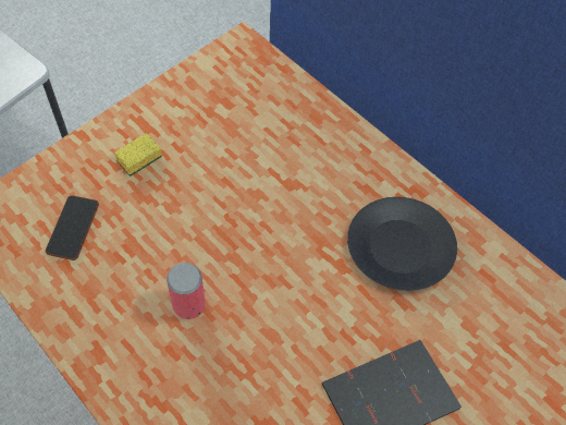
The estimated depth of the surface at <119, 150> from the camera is 5 ft.
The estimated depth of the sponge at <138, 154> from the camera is 5 ft.
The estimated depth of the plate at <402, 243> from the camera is 5 ft.
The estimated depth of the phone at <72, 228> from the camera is 5 ft.
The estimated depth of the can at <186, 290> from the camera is 4 ft.
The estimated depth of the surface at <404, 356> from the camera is 5 ft.
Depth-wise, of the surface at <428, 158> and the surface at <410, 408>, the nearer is the surface at <410, 408>.
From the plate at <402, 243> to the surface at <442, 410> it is 1 ft.
